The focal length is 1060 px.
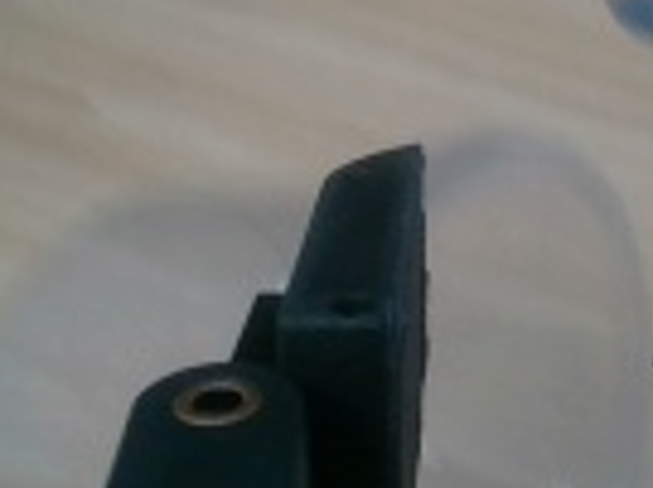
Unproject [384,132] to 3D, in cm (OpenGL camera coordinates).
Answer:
(1.6, 3.0, -27.8)

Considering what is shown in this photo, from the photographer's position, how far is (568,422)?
222 millimetres

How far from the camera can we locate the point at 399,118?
280 mm

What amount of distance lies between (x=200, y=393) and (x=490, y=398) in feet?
0.530

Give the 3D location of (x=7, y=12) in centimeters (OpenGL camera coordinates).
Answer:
(-9.5, 7.1, -32.8)

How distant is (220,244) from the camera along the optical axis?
261mm

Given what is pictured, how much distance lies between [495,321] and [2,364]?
11.3cm

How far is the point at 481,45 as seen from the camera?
29.2 centimetres

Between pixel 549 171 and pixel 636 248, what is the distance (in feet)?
0.103

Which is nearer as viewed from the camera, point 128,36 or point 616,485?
point 616,485

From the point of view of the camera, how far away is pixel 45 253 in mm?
270

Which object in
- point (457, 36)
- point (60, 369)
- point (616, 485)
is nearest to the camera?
point (616, 485)

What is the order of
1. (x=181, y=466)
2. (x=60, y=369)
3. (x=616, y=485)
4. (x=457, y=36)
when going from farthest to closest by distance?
(x=457, y=36)
(x=60, y=369)
(x=616, y=485)
(x=181, y=466)

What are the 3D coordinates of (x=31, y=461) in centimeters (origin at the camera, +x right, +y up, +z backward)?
(-6.2, -4.6, -23.5)

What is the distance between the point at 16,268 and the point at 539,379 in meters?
0.130

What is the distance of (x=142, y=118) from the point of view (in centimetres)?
29.3

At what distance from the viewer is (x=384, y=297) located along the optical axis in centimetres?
7.8

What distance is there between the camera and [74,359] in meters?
0.248

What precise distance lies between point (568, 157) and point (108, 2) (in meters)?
0.150

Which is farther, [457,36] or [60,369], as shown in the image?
[457,36]

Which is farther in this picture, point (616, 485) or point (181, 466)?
point (616, 485)

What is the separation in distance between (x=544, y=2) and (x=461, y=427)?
138mm

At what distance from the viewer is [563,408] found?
22.4 cm
